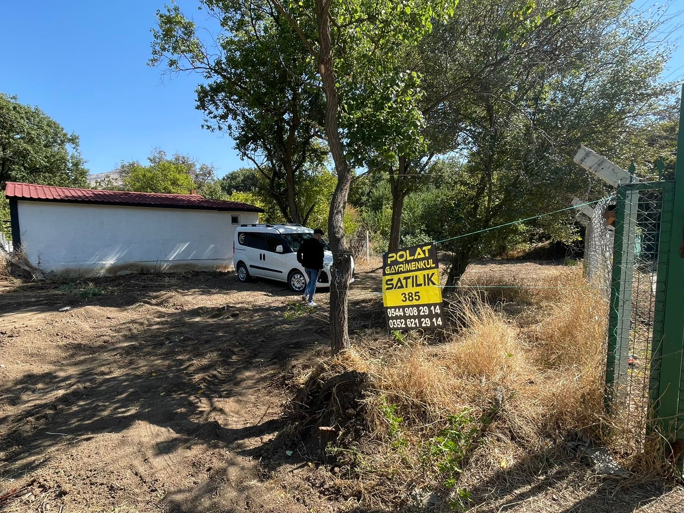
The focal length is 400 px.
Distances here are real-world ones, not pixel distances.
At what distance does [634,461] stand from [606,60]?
7.30 metres

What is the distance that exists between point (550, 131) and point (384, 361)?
583cm

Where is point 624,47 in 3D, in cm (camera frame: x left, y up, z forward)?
(-494, 364, 756)

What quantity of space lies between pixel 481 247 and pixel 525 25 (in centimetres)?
378

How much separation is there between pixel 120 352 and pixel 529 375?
547 centimetres

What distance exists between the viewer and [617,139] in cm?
766

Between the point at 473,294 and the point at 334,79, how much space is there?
146 inches

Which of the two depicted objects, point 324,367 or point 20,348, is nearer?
point 324,367

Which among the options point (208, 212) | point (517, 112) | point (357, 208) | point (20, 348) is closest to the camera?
point (20, 348)

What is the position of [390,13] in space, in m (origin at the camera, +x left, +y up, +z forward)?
(-0.72, 3.68, 6.37)

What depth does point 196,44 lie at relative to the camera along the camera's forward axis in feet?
46.2

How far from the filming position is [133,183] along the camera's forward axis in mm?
29821

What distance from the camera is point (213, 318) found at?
777 cm

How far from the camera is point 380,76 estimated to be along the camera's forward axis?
6.24 m

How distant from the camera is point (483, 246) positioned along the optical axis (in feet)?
27.1

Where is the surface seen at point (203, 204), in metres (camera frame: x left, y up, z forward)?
(6.04, 2.21, 16.93)

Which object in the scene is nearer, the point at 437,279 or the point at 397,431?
the point at 397,431

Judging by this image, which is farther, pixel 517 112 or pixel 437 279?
pixel 517 112

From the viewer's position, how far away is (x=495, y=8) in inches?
304

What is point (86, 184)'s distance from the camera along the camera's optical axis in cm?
3333

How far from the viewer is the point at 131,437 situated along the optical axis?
3.48 metres

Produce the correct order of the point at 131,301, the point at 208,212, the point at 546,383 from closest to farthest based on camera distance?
the point at 546,383 → the point at 131,301 → the point at 208,212

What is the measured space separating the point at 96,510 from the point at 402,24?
23.5 ft
